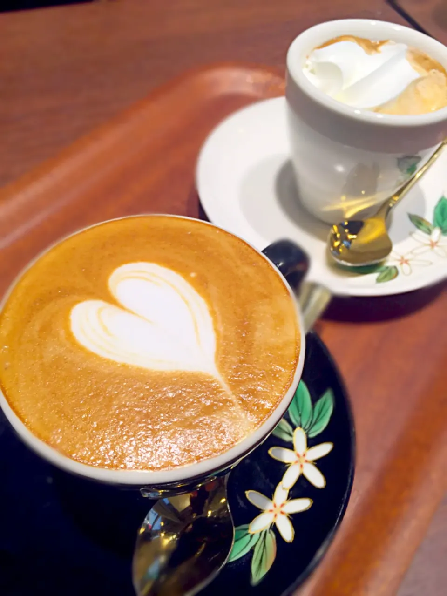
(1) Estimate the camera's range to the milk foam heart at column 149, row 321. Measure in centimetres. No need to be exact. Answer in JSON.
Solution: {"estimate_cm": 21}
